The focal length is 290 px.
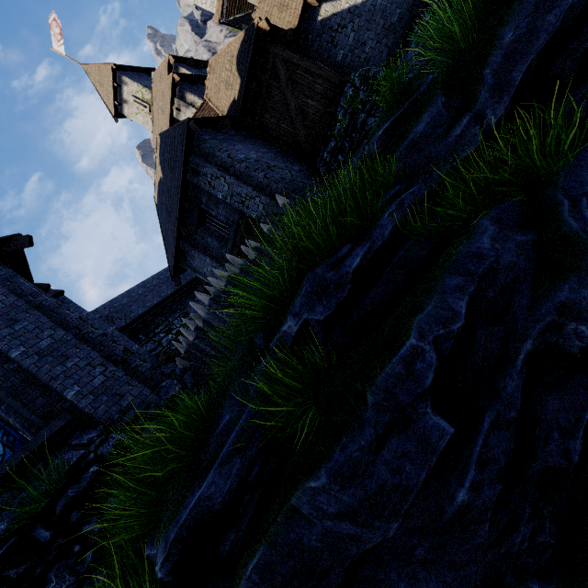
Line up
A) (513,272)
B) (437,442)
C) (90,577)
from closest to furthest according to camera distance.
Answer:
(437,442) < (513,272) < (90,577)

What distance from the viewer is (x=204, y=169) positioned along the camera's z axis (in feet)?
34.6

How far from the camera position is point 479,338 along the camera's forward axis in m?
2.46

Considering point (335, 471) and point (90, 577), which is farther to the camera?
point (90, 577)

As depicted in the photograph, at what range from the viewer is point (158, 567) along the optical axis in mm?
2775

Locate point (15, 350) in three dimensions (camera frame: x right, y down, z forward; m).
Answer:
(-5.76, 1.17, 6.07)

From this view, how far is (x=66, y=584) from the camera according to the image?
3961 millimetres

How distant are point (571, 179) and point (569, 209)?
56cm

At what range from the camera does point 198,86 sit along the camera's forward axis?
1705 cm

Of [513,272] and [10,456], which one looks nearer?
[513,272]

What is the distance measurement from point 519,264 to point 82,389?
7.54 m

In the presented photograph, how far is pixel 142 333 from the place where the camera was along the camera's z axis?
70.3 ft

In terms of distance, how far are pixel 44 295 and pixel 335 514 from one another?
28.1ft

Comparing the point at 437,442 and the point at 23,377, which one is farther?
the point at 23,377

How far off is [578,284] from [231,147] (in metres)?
10.7

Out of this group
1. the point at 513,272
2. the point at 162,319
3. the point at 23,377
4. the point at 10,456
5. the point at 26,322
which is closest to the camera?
the point at 513,272

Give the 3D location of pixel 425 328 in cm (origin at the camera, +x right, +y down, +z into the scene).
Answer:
(102, 27, 226)

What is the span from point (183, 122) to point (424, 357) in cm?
1093

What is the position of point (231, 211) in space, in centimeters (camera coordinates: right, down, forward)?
(-241, -315, 1125)

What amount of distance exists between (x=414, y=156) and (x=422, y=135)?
1.04 feet

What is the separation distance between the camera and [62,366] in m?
6.16

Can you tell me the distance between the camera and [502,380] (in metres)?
2.49

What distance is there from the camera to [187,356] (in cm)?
718
